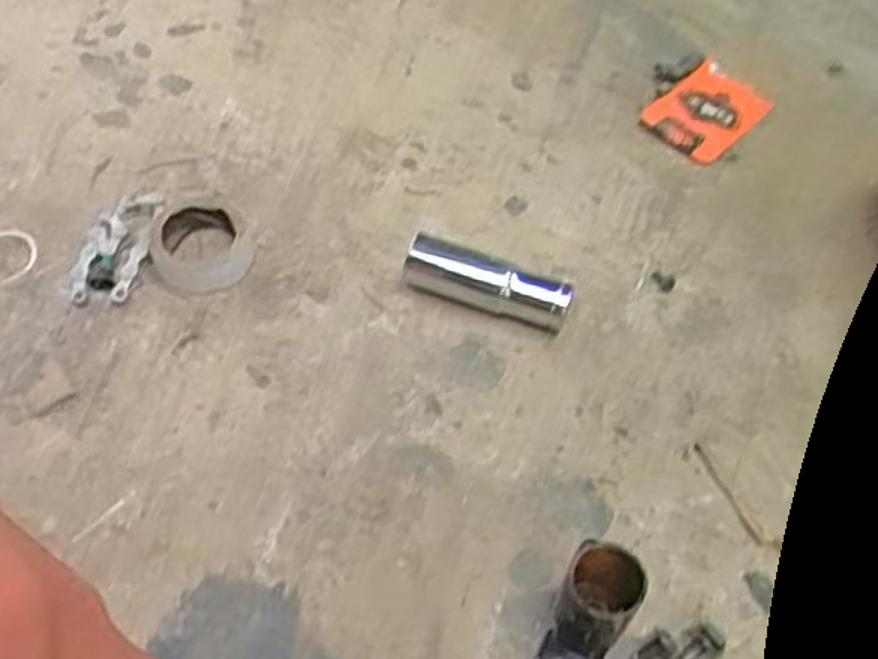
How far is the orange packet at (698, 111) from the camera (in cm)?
52.7
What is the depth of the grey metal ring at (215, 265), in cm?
44.5
